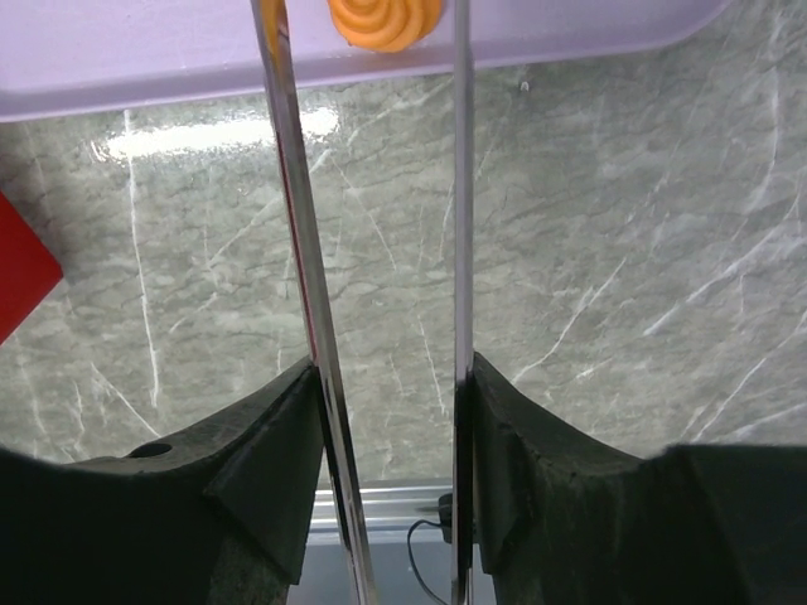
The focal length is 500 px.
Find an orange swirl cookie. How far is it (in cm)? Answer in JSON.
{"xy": [382, 25], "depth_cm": 16.7}
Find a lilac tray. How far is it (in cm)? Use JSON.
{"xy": [73, 56], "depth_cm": 18.6}
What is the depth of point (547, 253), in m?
0.243
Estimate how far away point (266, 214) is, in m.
0.233
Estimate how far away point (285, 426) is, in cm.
10.0
